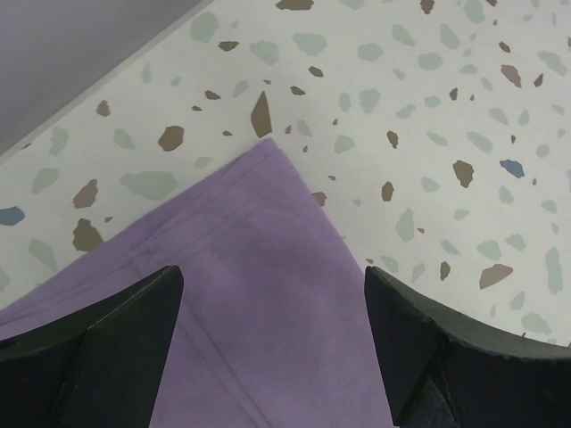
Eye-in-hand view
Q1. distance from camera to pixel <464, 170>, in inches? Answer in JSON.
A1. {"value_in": 9.6}

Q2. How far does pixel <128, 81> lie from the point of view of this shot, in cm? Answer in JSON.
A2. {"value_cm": 23.0}

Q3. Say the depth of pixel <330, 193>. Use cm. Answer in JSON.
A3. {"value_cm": 23.3}

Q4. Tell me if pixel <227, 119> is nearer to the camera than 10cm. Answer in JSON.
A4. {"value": false}

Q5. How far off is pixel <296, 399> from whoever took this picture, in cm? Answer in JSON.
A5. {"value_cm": 21.2}

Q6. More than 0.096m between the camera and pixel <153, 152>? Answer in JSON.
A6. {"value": true}

